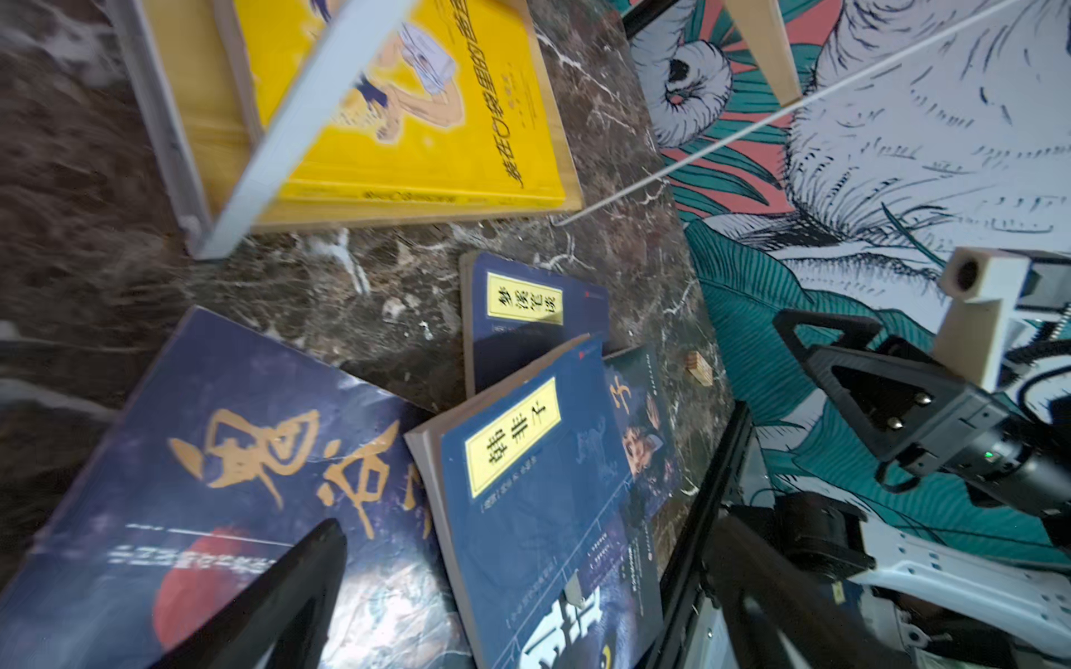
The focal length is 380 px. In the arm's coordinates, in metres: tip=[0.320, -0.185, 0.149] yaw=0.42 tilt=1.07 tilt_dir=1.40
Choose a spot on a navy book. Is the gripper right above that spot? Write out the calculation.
Navy book: at (251, 444)
Going straight down, the gripper lands at: (342, 511)
Gap right in the image ≈ -0.040 m
Gap up in the image ≈ 0.025 m
Image right, in the arm's axes = (cos(yaw), sin(yaw)) = (cos(0.42), sin(0.42)) = (0.913, 0.408)
Image up, in the arm's axes = (-sin(yaw), cos(yaw)) = (-0.408, 0.913)
Move = gap right * image right + gap up * image up = -0.040 * (0.913, 0.408) + 0.025 * (-0.408, 0.913) = (-0.047, 0.007) m
Goal = tip + move = (0.320, -0.185) + (-0.047, 0.007) = (0.273, -0.178) m
Length of the move = sqrt((-0.047)^2 + 0.007^2) = 0.048 m
Lined up (within 0.02 m)? 0.048 >= 0.02, so no
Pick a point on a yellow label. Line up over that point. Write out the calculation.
Yellow label: at (519, 428)
Going straight down, the gripper lands at: (342, 511)
Gap right in the image ≈ 0.092 m
Gap up in the image ≈ 0.038 m
Image right, in the arm's axes = (cos(yaw), sin(yaw)) = (cos(0.42), sin(0.42)) = (0.913, 0.408)
Image up, in the arm's axes = (-sin(yaw), cos(yaw)) = (-0.408, 0.913)
Move = gap right * image right + gap up * image up = 0.092 * (0.913, 0.408) + 0.038 * (-0.408, 0.913) = (0.068, 0.072) m
Goal = tip + move = (0.320, -0.185) + (0.068, 0.072) = (0.388, -0.113) m
Length of the move = sqrt(0.068^2 + 0.072^2) = 0.099 m
Lined up to begin with (within 0.02 m)? 0.099 >= 0.02, so no
